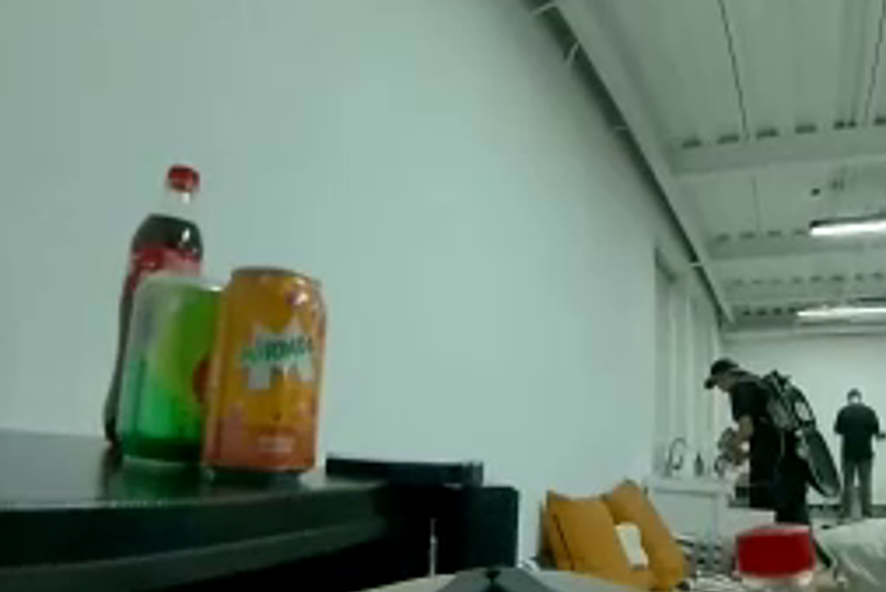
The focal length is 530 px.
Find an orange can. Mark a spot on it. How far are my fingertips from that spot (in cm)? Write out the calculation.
Where the fingertips would meet: at (516, 558), depth ≈ 11.0 cm
Orange can: at (267, 373), depth ≈ 26.5 cm
Forward = object depth − fingertip depth = 26.5 − 11.0 = 15.5 cm
Right of the fingertips ≈ -11.8 cm
Down from the fingertips ≈ -2.3 cm
Straight-line distance = √(forward² + right² + down²) = √(15.5² + (-11.8)² + (-2.3)²) = 19.6 cm
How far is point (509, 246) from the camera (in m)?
1.671
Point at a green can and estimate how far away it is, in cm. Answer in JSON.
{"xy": [173, 317], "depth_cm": 28.4}
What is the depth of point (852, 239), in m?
3.958
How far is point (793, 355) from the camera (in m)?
5.089
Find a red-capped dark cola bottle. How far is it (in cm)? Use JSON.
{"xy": [166, 246], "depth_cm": 39.0}
